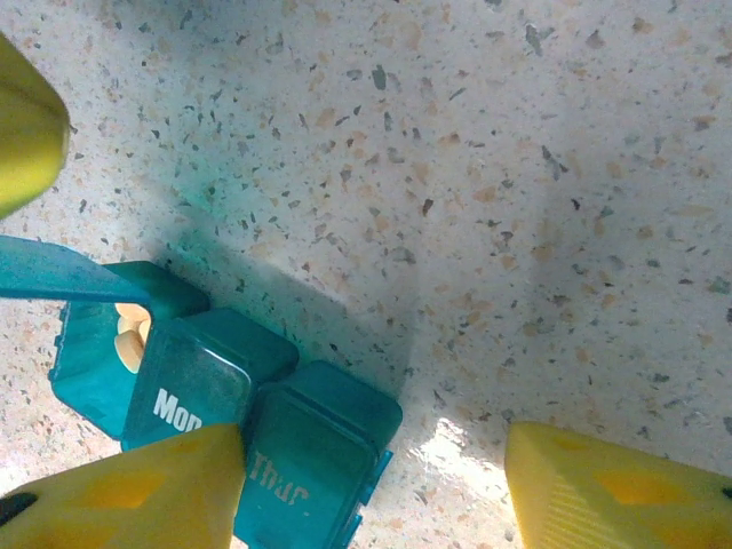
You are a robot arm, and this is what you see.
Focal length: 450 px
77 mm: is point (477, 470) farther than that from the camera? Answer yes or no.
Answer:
Yes
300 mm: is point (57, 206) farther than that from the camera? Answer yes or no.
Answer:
No
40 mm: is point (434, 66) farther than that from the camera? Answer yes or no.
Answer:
Yes
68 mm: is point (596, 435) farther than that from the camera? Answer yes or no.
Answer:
Yes
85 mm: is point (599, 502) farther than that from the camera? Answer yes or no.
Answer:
No
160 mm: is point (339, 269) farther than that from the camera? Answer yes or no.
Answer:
No
